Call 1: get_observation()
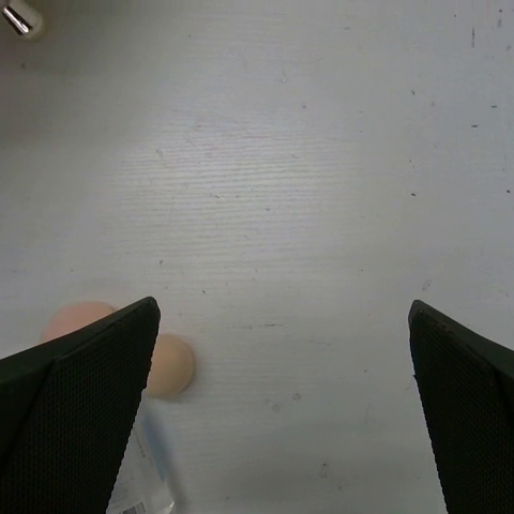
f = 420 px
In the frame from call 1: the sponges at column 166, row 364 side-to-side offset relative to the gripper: left 71 millimetres
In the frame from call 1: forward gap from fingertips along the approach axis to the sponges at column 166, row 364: 26 millimetres
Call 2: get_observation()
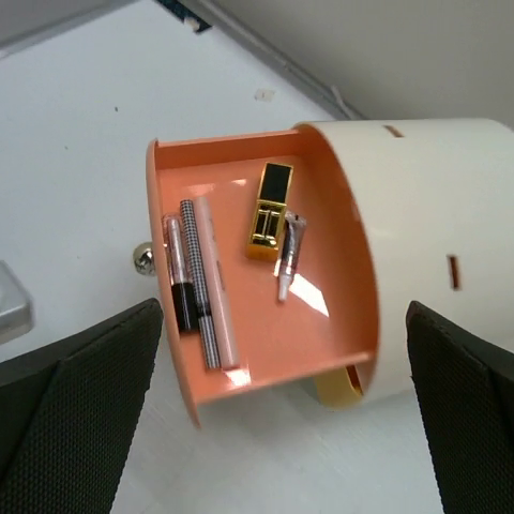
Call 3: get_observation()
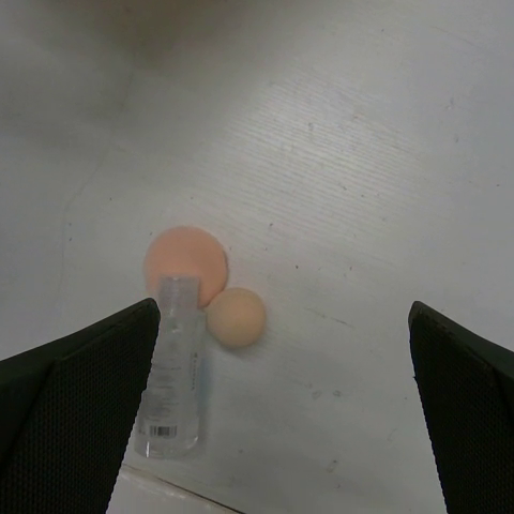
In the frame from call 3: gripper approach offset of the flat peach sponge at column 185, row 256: 106 millimetres
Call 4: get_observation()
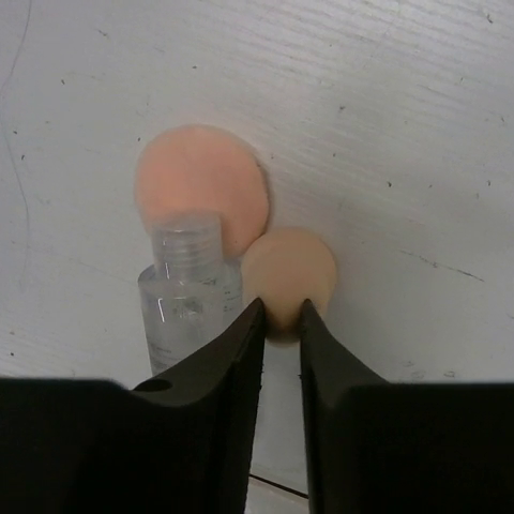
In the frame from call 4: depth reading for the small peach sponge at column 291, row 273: 161 millimetres
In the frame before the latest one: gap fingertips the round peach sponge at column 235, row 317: 115 millimetres
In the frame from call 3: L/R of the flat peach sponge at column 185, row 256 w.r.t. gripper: left
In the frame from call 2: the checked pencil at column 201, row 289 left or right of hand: left
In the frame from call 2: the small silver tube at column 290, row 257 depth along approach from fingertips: 117 millimetres
